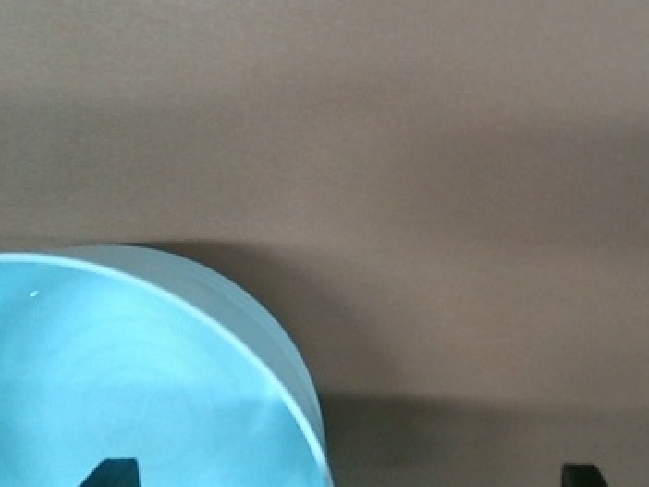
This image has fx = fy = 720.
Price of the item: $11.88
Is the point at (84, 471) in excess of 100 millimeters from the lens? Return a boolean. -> True
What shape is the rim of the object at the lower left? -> The rim is round, with only part of its curve in view.
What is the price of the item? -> The price of the item is $11.88.
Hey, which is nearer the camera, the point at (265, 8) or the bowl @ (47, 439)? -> point at (265, 8)
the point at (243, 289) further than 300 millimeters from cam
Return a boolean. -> False
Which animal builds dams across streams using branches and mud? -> The beaver
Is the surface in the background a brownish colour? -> Yes, the background surface is a brownish colour.
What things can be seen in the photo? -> A light blue bowl, a brownish surface and two dark gripper tips
